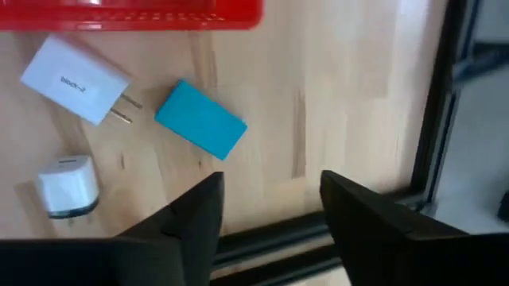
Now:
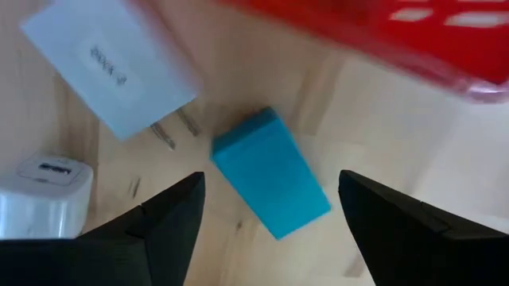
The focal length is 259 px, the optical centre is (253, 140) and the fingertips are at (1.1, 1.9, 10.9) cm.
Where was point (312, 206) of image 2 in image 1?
[234, 129]
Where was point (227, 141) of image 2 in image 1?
[160, 104]
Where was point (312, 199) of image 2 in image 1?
[233, 125]
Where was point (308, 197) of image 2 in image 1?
[229, 125]
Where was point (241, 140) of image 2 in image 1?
[167, 101]
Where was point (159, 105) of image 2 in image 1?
[108, 95]
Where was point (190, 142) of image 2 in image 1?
[140, 115]
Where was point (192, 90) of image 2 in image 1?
[124, 81]
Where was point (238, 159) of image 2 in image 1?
[171, 113]
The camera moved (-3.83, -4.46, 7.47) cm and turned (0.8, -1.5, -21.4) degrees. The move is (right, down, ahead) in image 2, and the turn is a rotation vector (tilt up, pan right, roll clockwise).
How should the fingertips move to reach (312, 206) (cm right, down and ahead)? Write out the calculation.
Same point in image 1: (234, 129)
Lens distortion: small
Without the rotation = (234, 129) rotated by (-0.8, 1.5, 21.4) degrees = (245, 128)
Parallax in y = 128 - 206 = -78 px
Pixels from centre = 128 - 140 = -12 px
Depth = (focal length * move down - pixels from centre * move ahead) / parallax = (259 * (-4.46) - (-12) * 7.47) / (-78) = (-1155.14 - (-89.64)) / (-78) = -1065.5 / (-78) = 13.7 cm
Right of the camera = (x - centre x) * depth / focal length = (312 - 253) * 13.7 / 259 = 3.1 cm
Down from the camera = (y - centre y) * depth / focal length = (206 - 140) * 13.7 / 259 = 3.5 cm
From the fingertips = (right, down, depth) - fingertips = (3.1, 3.5, 13.7) - (1.1, 1.9, 10.9) = (2.0, 1.6, 2.8) cm
Would closing now pinch that exact spot? no
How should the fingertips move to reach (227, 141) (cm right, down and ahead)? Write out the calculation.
Same point in image 1: (160, 104)
Lens distortion: small
Without the rotation = (160, 104) rotated by (-0.8, 1.5, 21.4) degrees = (186, 78)
Parallax in y = 78 - 141 = -63 px
Pixels from centre = 78 - 140 = -62 px
Depth = (focal length * move down - pixels from centre * move ahead) / parallax = (259 * (-4.46) - (-62) * 7.47) / (-63) = (-1155.14 - (-463.14)) / (-63) = -692 / (-63) = 11.0 cm
Right of the camera = (x - centre x) * depth / focal length = (227 - 253) * 11.0 / 259 = -1.1 cm
Down from the camera = (y - centre y) * depth / focal length = (141 - 140) * 11.0 / 259 = 0.0 cm
From the fingertips = (right, down, depth) - fingertips = (-1.1, 0.0, 11.0) - (1.1, 1.9, 10.9) = (-2.2, -1.9, 0.1) cm
Would closing now pinch that exact spot? maybe
